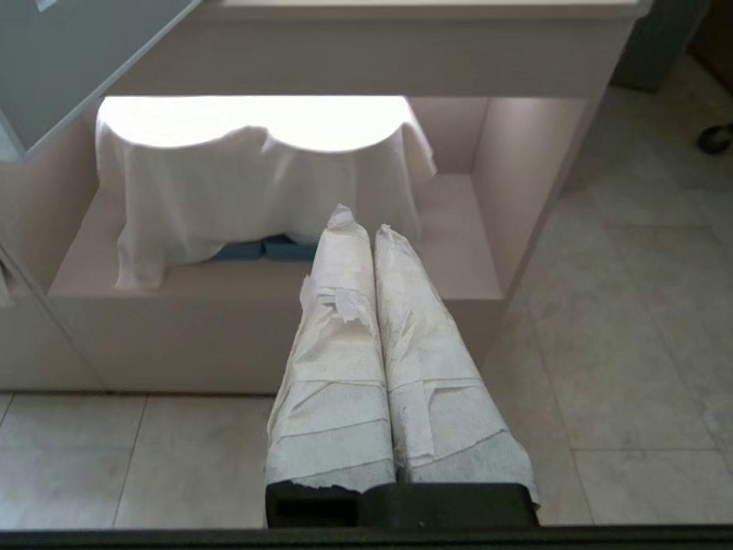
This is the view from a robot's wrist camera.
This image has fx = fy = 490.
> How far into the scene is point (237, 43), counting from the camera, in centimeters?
53.1 centimeters, roughly.
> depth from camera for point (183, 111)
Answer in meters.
Approximately 0.802 meters.
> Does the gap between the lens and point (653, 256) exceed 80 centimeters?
Yes
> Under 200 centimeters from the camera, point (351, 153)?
Yes
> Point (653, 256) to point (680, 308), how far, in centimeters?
Around 18.9 centimeters, point to point.
